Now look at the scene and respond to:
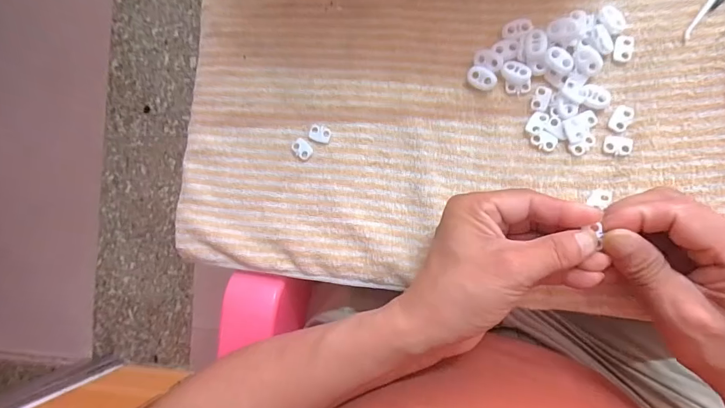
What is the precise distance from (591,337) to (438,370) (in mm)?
167

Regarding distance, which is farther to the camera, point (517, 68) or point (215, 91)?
point (215, 91)

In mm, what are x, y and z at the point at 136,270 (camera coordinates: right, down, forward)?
(-524, 154, 916)

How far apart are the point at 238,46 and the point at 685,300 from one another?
0.36 meters

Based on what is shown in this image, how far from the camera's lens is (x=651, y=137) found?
283 millimetres

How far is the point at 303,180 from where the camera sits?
32.8cm

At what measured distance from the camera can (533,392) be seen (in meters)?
0.25

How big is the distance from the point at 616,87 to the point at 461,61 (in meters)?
0.12

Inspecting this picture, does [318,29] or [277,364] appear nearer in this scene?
[277,364]

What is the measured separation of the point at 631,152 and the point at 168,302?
918 millimetres

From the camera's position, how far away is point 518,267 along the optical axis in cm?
22.0

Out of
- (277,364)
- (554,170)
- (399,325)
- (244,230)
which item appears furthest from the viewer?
(244,230)

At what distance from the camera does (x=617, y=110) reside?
0.29 meters

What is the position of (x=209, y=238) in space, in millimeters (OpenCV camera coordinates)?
(-129, 29, 334)

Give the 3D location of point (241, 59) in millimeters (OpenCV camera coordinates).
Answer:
(-105, -125, 344)

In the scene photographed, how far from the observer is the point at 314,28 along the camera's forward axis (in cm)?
33.2

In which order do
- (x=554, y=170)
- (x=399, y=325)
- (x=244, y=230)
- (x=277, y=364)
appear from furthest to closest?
(x=244, y=230) → (x=554, y=170) → (x=277, y=364) → (x=399, y=325)

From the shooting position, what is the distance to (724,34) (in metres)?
0.28

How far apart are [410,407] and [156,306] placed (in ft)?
2.73

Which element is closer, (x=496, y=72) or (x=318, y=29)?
(x=496, y=72)

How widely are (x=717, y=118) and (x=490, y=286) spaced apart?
0.22 meters

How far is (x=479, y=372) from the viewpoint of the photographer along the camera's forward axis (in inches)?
10.60

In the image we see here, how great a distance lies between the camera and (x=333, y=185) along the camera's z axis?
0.32 metres
